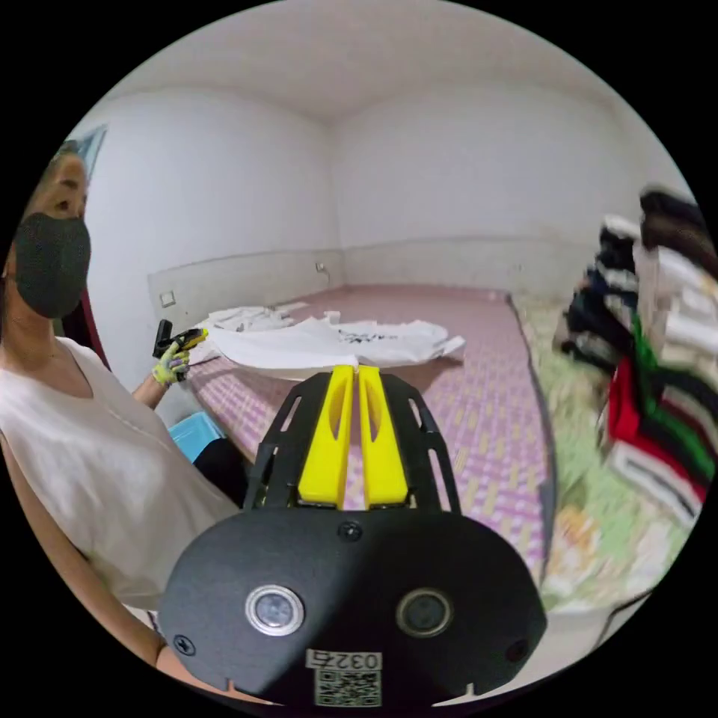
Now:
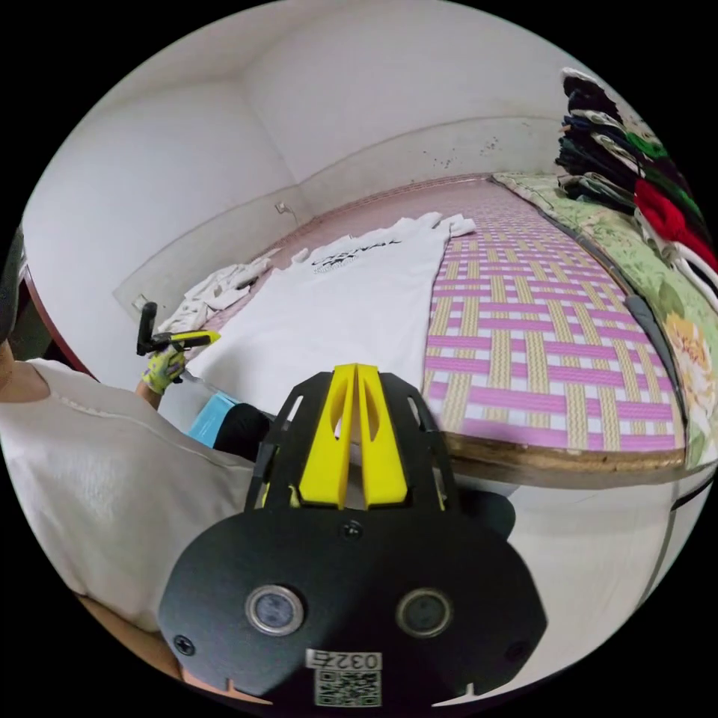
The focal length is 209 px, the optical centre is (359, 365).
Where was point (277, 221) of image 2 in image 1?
[312, 278]
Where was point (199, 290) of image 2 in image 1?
[223, 317]
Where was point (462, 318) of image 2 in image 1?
hidden
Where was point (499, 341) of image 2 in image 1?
hidden
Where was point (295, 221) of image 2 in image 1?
[328, 284]
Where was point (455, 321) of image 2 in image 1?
hidden
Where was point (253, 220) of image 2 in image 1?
[292, 269]
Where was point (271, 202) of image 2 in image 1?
[314, 258]
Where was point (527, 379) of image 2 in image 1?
hidden
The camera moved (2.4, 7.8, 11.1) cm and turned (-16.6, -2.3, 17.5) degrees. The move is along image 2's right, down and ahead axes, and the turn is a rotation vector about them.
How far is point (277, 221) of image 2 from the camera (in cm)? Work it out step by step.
Match in image 1: (312, 278)
Lens distortion: too large to triangulate
Estimated depth ~ 150.4 cm
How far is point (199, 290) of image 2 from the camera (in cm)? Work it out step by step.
Match in image 1: (223, 317)
Lens distortion: too large to triangulate
Estimated depth ~ 83.9 cm
